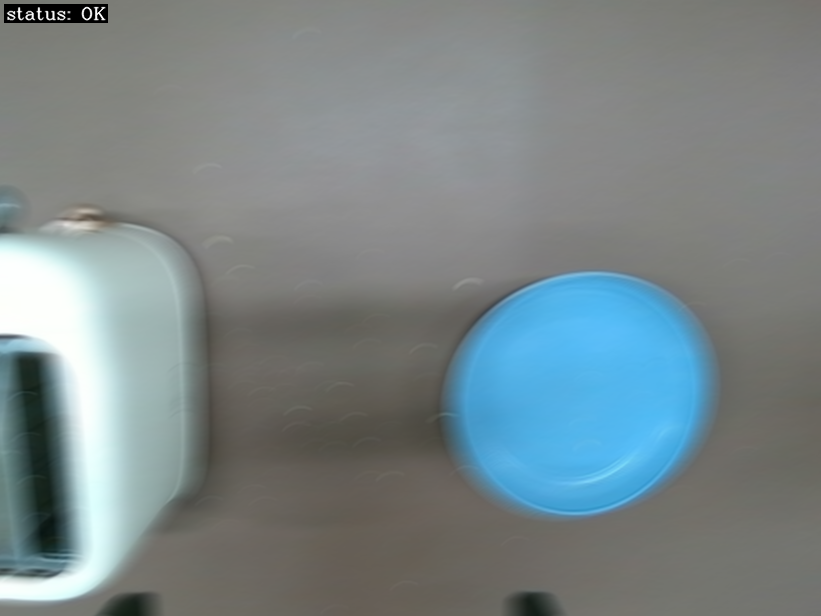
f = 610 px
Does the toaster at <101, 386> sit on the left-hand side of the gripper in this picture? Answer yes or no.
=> Yes.
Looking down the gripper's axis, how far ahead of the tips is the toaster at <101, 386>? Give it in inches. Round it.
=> 7
